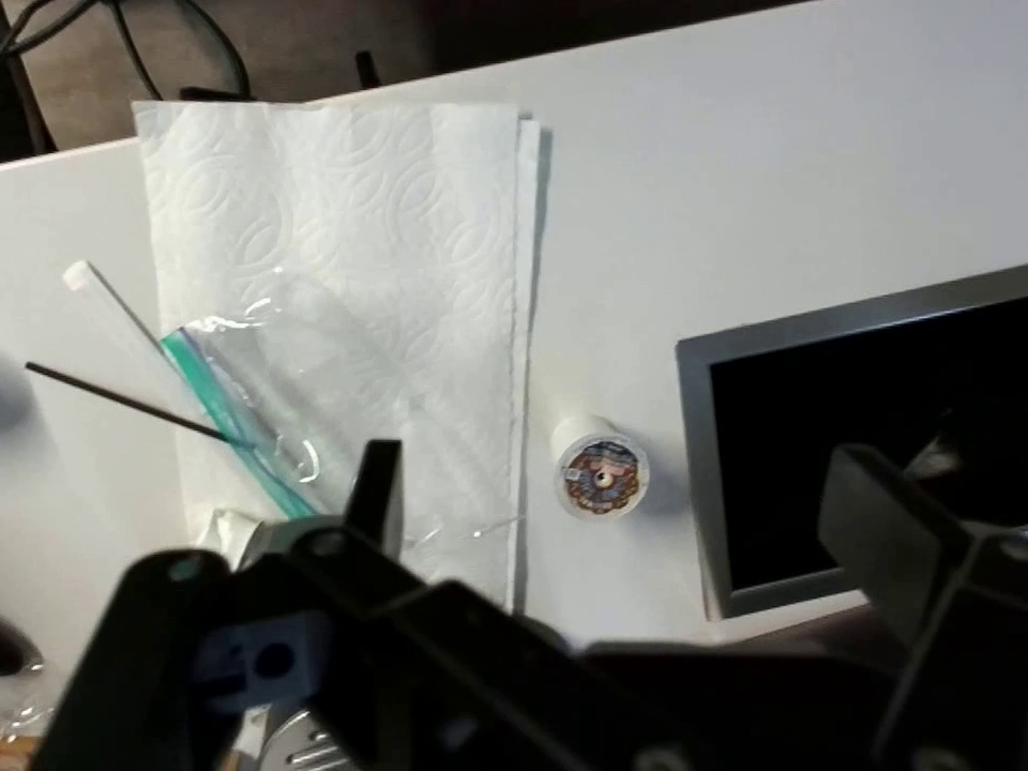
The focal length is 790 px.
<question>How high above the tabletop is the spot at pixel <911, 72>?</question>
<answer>about 0.0 centimeters</answer>
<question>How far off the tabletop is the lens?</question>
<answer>about 39.7 centimeters</answer>
